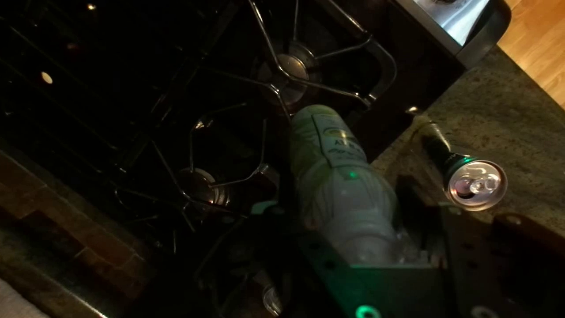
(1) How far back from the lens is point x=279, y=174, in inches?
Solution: Around 19.1 inches.
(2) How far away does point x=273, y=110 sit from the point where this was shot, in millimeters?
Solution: Around 444 millimeters.
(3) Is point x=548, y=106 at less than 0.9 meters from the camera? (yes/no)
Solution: Yes.
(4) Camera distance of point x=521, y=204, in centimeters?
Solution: Around 47.6 centimeters.
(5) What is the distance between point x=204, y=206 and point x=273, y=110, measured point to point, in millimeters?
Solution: Around 187 millimeters.
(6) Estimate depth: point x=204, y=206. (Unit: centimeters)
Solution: Around 50.2 centimeters.
